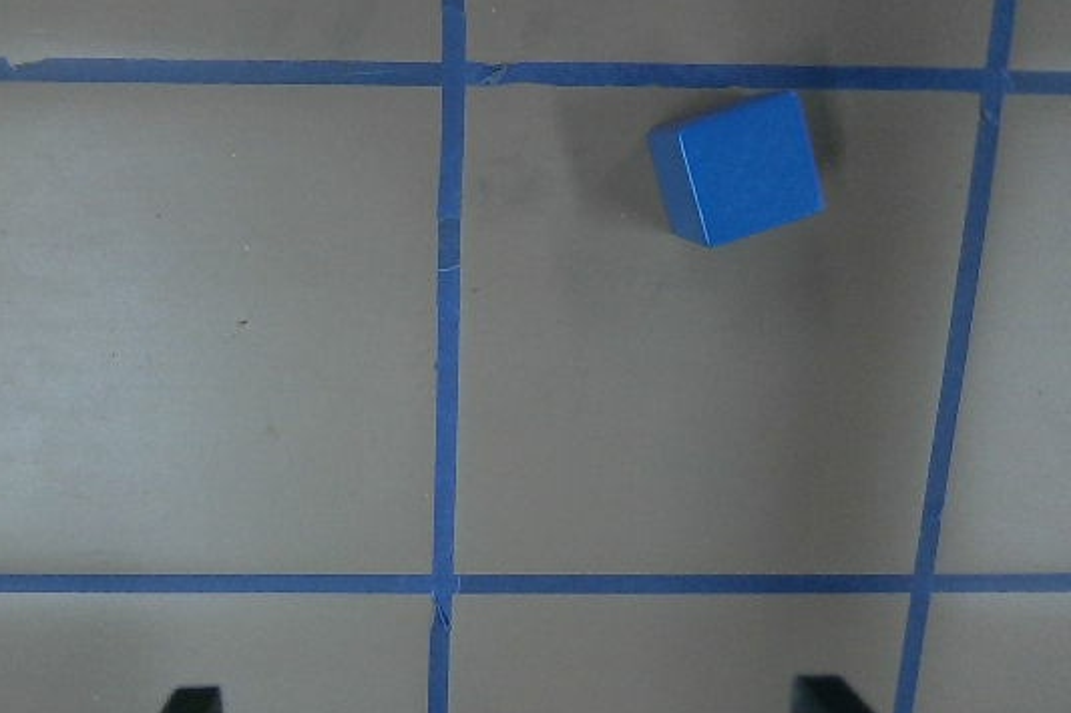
How far should the jaws open to grab the blue block? Round it. Write numbers in words.
=> six centimetres
what is distance of the blue block to the camera
Round it. Write numbers in words.
=> thirty-seven centimetres
